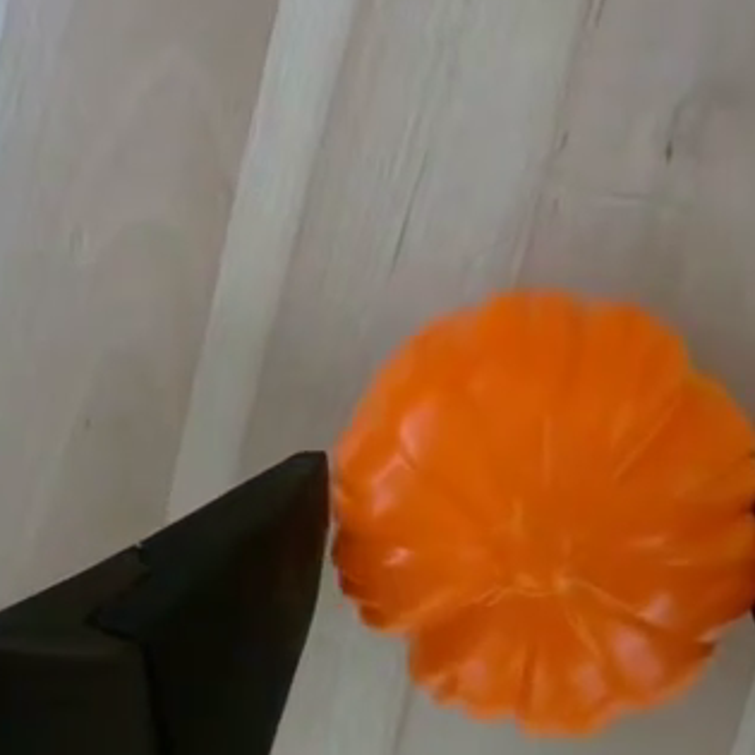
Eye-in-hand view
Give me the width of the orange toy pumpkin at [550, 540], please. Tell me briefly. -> 2.0 inches or so.
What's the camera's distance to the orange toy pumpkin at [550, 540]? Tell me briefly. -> Close to 3.4 inches.
